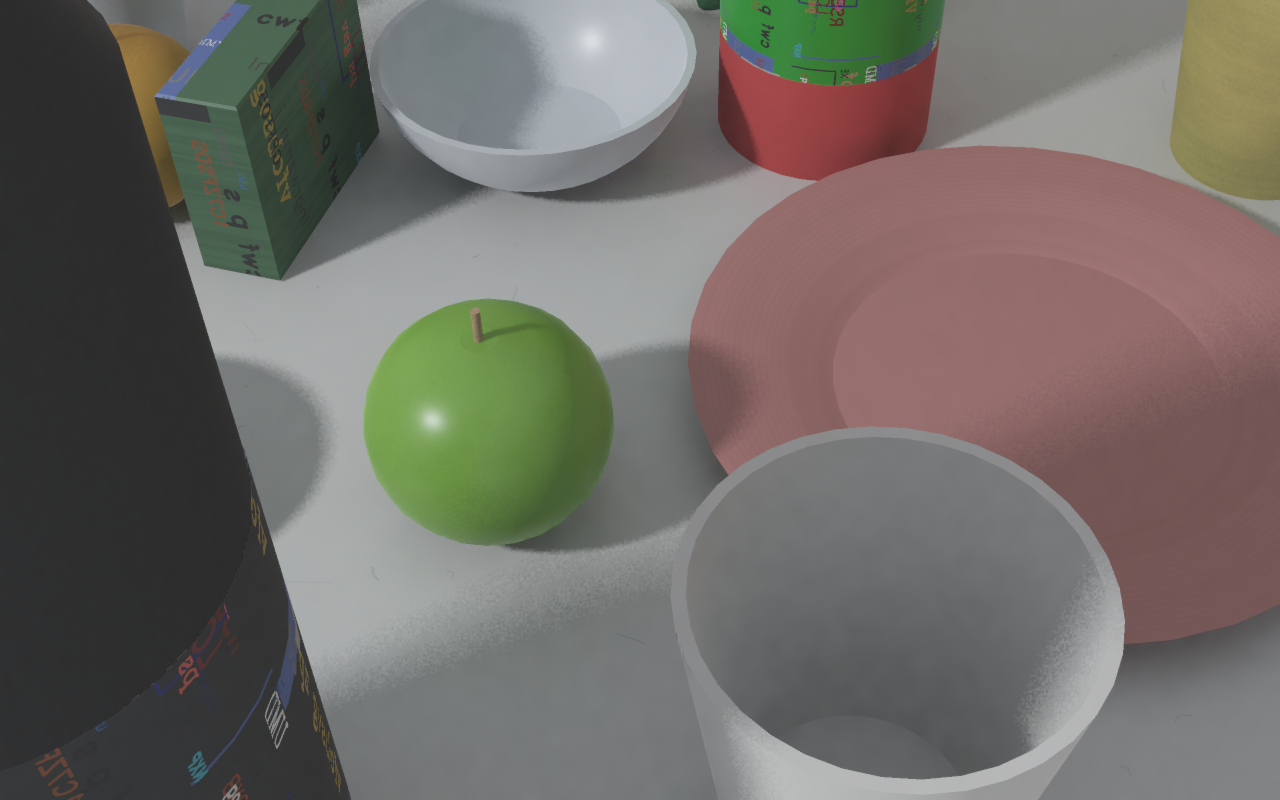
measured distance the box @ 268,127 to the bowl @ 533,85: 12.5 centimetres.
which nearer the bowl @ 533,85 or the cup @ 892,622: The cup.
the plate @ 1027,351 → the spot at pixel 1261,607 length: 11.1 centimetres.
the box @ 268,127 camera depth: 48.3 centimetres.
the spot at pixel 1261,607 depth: 40.0 centimetres.
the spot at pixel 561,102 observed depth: 57.0 centimetres.
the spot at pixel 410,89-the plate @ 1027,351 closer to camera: The plate @ 1027,351.
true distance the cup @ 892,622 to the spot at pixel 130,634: 20.3 centimetres.
